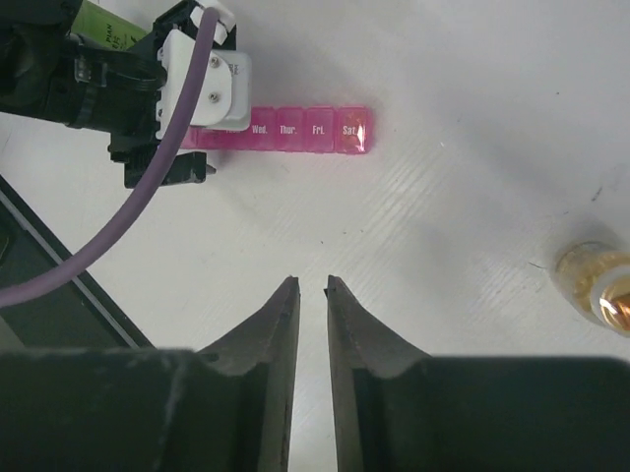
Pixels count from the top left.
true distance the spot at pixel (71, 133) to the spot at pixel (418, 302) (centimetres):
44.8
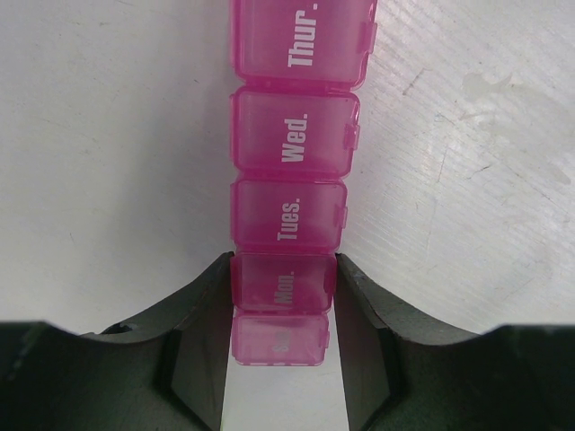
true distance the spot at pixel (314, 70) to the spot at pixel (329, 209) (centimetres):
4.5
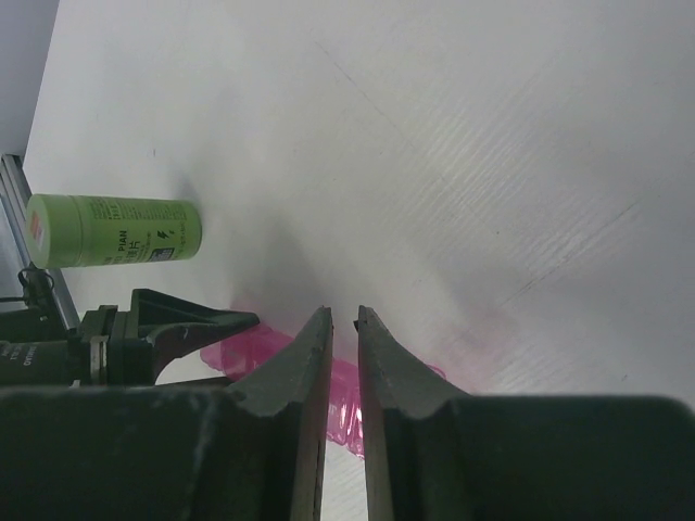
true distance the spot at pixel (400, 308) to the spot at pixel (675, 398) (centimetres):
12.1
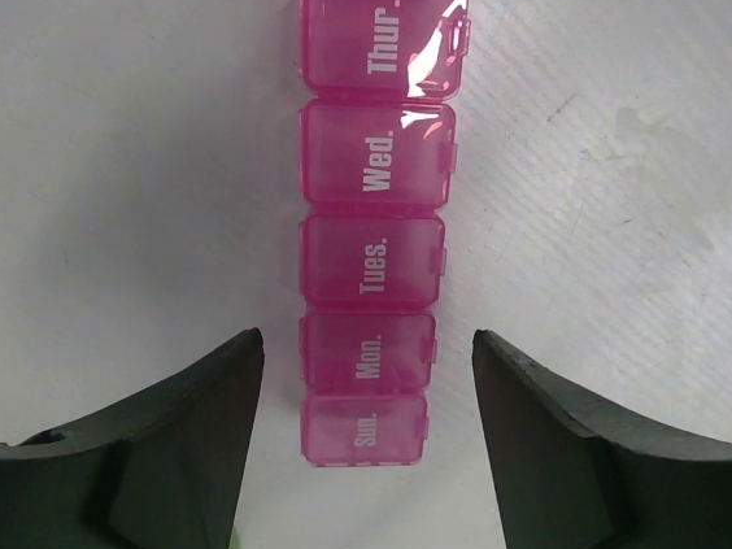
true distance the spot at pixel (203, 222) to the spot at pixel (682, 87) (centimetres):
14.8
